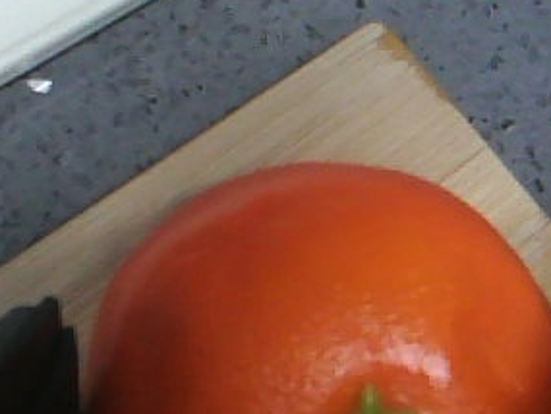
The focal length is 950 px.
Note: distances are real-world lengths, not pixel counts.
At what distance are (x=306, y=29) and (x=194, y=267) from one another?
0.098m

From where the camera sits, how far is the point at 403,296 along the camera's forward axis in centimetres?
10.9

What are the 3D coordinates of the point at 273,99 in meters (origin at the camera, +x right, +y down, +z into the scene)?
(0.000, -0.021, 0.180)

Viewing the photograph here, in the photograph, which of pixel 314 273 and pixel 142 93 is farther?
pixel 142 93

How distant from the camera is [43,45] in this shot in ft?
0.601

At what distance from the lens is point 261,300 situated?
110 millimetres

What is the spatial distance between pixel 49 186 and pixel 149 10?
4.3 cm

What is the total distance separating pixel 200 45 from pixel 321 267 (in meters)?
0.100

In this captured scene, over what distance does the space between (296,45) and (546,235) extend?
6.6 centimetres

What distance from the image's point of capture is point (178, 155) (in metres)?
0.176

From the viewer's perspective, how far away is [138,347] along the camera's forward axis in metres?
0.116

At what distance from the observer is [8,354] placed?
103mm

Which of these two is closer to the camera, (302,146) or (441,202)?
(441,202)

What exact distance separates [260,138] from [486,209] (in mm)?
45

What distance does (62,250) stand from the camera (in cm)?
17.0

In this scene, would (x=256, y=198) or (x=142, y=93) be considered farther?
(x=142, y=93)

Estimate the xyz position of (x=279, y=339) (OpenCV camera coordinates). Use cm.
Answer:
(0.0, 1.5, 10.7)

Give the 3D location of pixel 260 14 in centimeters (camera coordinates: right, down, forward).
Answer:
(-0.3, -4.1, 20.2)

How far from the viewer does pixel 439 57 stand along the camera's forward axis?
7.95 inches

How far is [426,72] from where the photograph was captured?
0.184 m
